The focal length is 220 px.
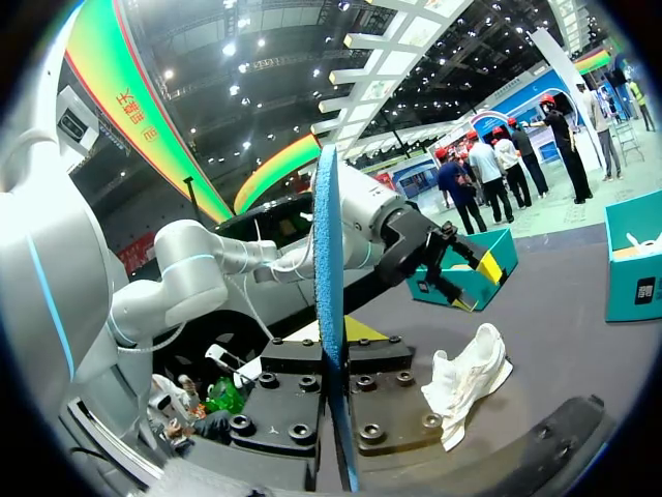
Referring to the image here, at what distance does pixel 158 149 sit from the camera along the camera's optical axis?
3.934 meters

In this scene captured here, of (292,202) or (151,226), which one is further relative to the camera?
(151,226)

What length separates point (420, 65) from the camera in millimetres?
5027

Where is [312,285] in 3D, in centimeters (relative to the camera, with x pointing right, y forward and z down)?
(-25.5, 266.8, 57.5)

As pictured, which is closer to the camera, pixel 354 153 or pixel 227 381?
pixel 227 381

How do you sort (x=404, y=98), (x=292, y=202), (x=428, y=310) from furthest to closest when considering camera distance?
1. (x=404, y=98)
2. (x=292, y=202)
3. (x=428, y=310)

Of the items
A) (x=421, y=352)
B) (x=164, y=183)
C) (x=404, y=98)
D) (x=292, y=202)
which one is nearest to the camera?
(x=421, y=352)

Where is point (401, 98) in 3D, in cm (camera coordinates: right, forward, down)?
(262.7, 690.7, -536.9)

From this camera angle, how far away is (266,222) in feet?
8.988

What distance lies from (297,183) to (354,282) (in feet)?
15.735

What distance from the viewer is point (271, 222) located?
109.25 inches

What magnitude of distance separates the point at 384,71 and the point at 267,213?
596.8 centimetres

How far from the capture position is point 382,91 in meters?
6.168

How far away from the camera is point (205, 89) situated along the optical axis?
3589 mm

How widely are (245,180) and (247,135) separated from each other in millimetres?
1474

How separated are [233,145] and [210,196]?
173.2 centimetres

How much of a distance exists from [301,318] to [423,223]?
257.2 centimetres

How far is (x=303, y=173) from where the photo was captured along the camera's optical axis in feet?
22.489

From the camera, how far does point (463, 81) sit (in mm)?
5512

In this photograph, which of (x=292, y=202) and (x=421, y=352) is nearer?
(x=421, y=352)

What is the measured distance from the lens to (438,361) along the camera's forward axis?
0.247 metres

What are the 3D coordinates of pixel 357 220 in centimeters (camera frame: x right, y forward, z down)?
(4.0, 36.3, -3.1)

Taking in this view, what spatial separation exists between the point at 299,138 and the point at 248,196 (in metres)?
2.616
